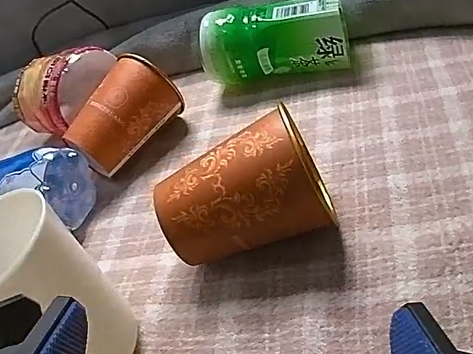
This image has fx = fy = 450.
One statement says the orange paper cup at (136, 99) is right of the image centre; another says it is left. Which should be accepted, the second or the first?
the second
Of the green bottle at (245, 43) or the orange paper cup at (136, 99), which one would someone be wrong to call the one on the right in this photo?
the orange paper cup
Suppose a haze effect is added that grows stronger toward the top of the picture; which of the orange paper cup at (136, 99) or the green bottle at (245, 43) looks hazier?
the green bottle
